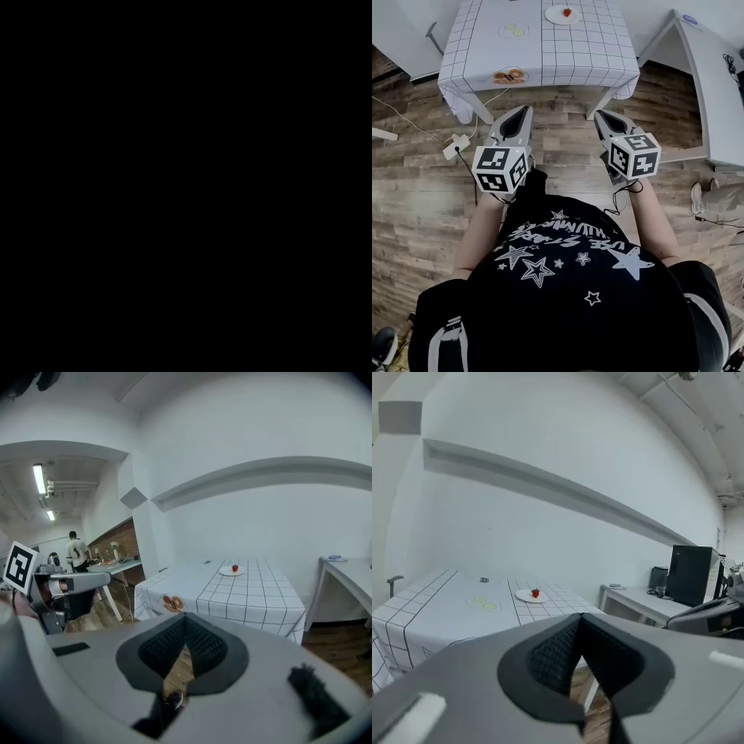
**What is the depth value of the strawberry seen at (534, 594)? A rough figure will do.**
68 centimeters

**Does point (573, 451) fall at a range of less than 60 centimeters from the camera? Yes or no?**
no

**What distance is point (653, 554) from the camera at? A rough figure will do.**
146 centimeters

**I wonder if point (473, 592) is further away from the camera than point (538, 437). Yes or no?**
no

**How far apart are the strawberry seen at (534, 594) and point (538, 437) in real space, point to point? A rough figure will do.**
95 centimeters

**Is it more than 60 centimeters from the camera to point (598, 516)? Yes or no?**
yes

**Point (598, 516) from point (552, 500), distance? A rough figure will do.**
41 centimeters

